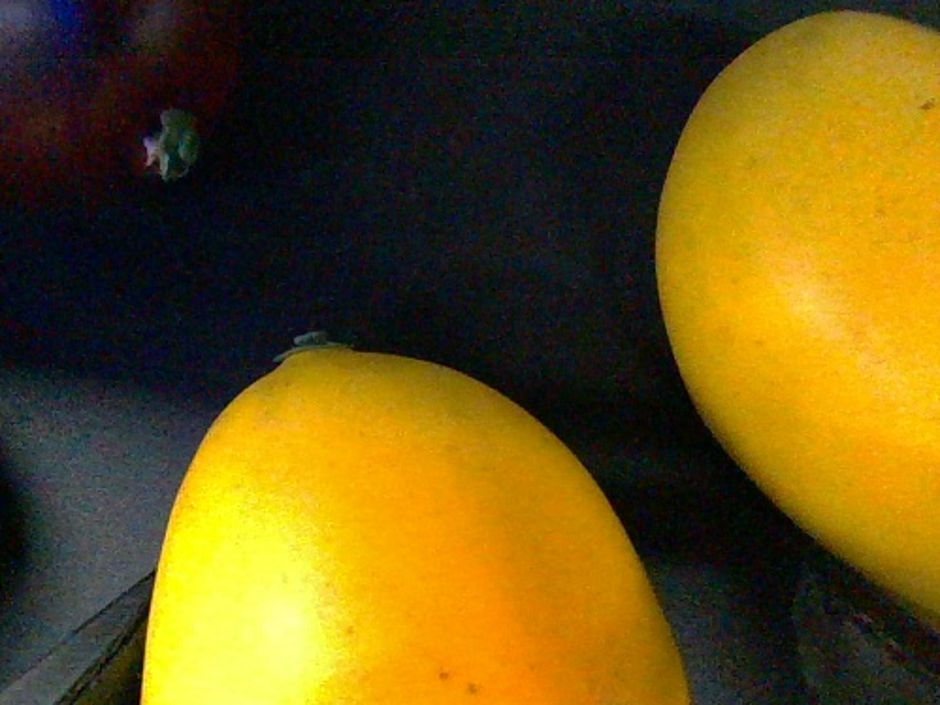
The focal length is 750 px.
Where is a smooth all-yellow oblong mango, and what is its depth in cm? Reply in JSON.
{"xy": [411, 651], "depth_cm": 6.8}
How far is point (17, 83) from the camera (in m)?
0.089
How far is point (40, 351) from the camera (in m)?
0.130
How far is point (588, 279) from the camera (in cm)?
12.8
